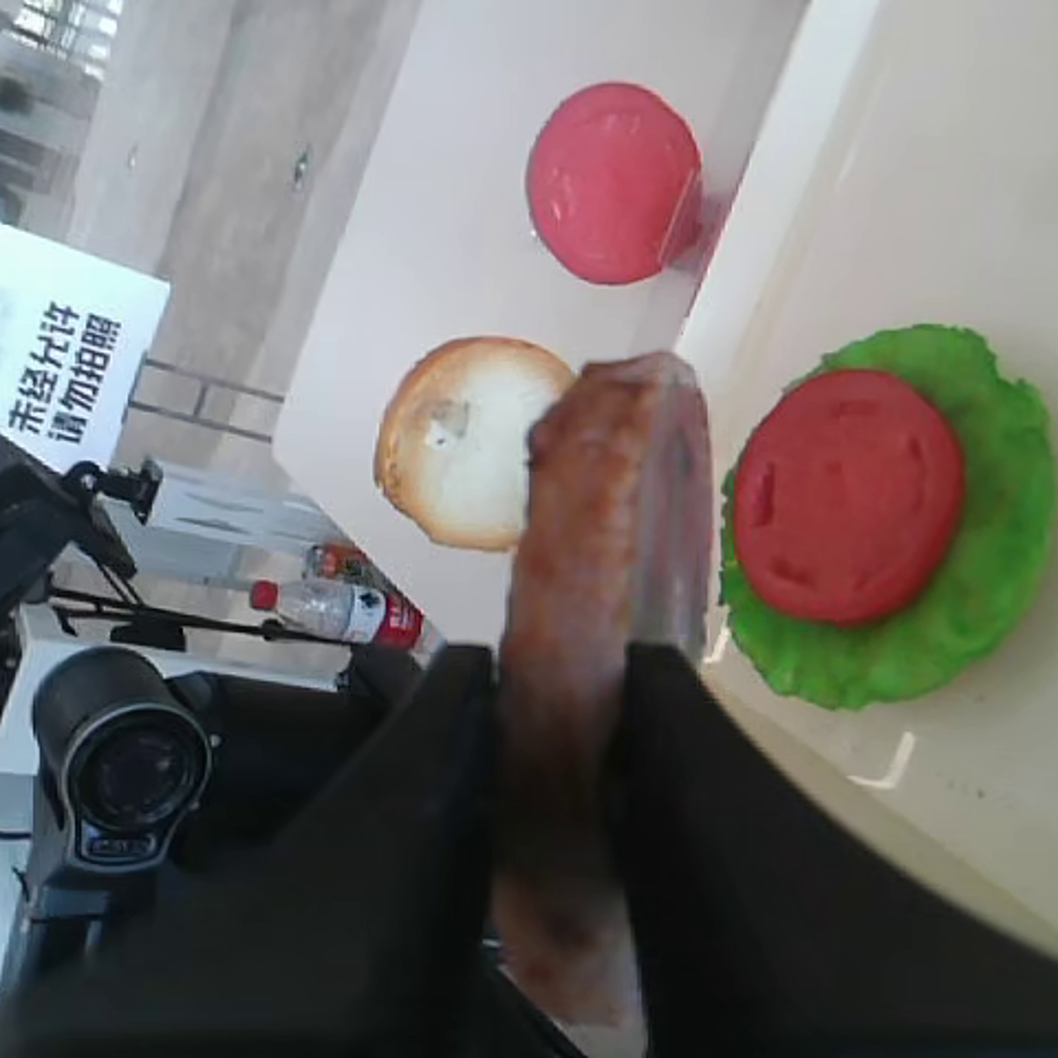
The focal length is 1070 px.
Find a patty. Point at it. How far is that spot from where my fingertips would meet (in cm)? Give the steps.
Where the fingertips would meet: pixel (555, 714), depth ≈ 12.2 cm
Patty: pixel (596, 532), depth ≈ 11.2 cm
Ahead = object depth − fingertip depth = 11.2 − 12.2 = -1.0 cm
Right of the fingertips ≈ 0.4 cm
Down from the fingertips ≈ -2.1 cm
Total distance = √(ahead² + right² + down²) = √((-1.0)² + 0.4² + (-2.1)²) = 2.4 cm
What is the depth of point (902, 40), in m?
0.391
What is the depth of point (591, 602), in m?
0.110
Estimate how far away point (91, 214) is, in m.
4.539
